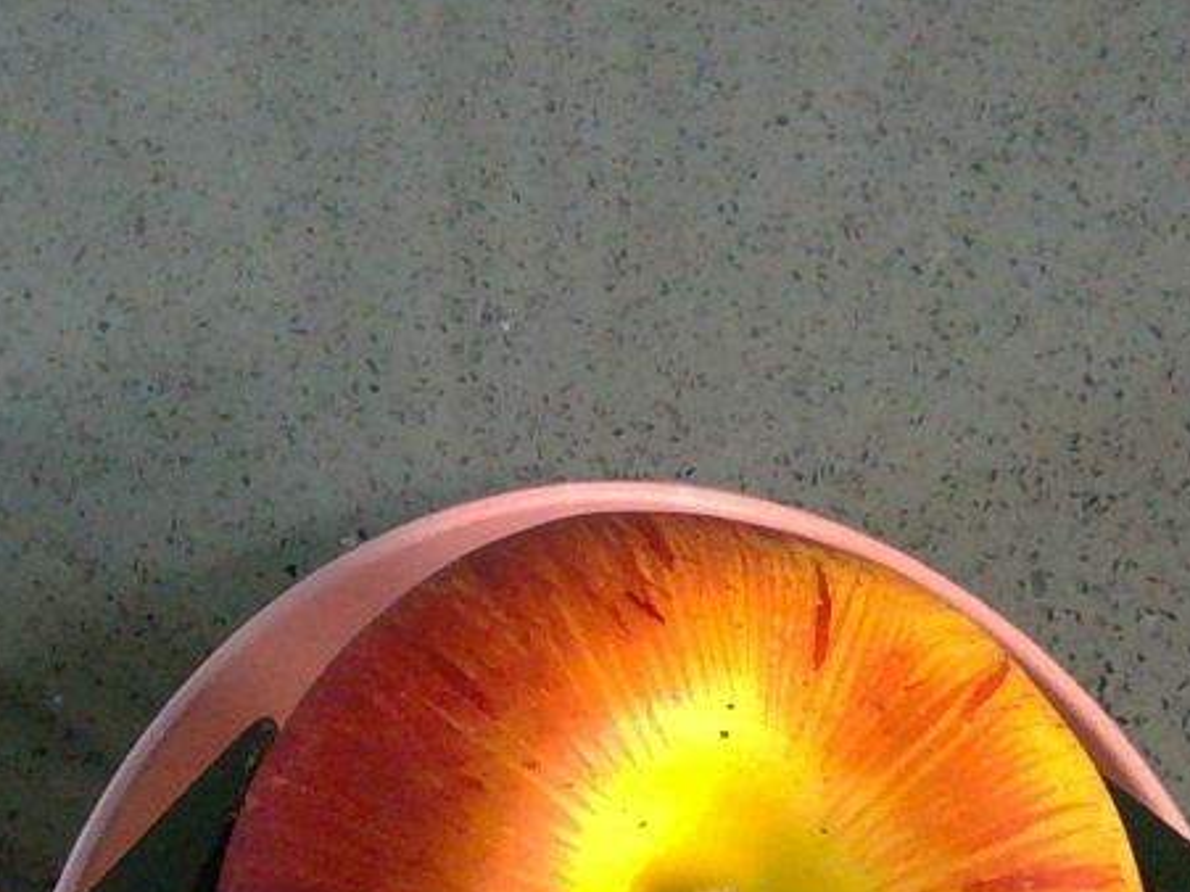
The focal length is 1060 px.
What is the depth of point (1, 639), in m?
0.186
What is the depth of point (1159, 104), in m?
0.251
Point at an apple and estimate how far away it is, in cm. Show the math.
Pixel: (671, 822)
Opposite edges: (238, 822), (1120, 822)
Apparent span = 1120 - 238 = 882 px
Physical span ≈ 6.1 cm
Depth = focal length * physical span / apparent span = 1060 * 6.1 / 882 = 7.3 cm
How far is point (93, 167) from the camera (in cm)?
24.0
